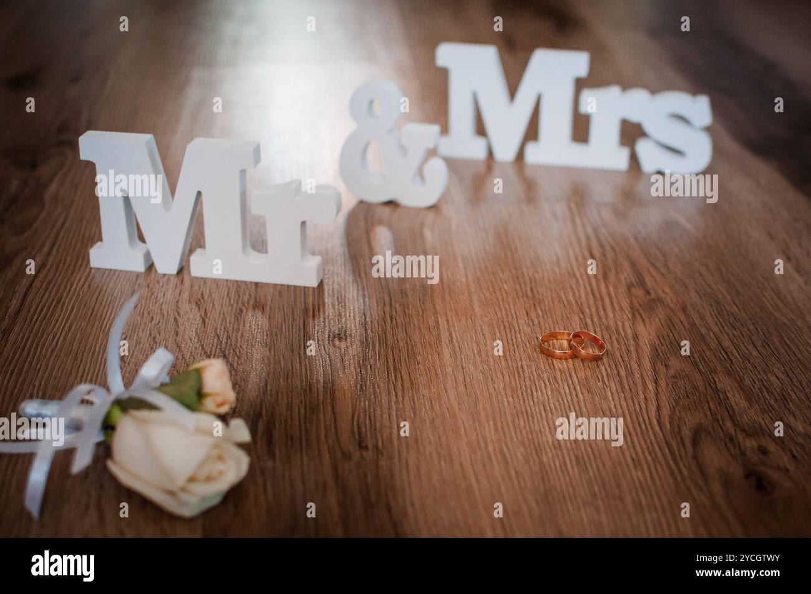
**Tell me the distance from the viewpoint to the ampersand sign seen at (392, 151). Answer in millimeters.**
853 mm

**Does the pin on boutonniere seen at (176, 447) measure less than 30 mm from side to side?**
No

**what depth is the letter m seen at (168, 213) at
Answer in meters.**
0.747 m

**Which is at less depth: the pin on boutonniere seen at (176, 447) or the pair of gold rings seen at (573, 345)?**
The pin on boutonniere

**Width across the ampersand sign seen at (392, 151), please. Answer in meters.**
0.090 m

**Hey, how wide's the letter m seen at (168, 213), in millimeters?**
98 mm

